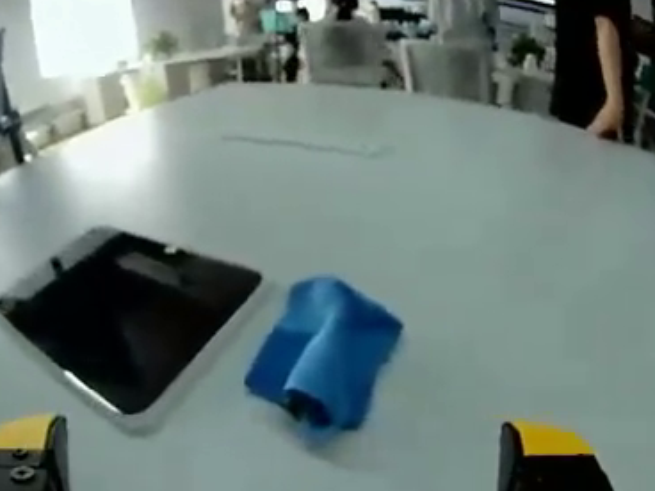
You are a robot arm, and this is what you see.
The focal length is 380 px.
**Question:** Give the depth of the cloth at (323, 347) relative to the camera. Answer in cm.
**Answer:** 20.4 cm

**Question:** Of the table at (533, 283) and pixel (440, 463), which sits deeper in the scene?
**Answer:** the table at (533, 283)

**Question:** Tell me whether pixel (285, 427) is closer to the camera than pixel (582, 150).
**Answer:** yes

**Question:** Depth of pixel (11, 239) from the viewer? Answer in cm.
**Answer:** 35.8 cm

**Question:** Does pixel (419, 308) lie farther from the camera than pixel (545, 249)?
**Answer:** no

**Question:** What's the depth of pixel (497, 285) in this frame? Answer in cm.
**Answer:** 29.9 cm

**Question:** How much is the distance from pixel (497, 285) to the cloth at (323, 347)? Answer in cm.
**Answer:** 17.8 cm

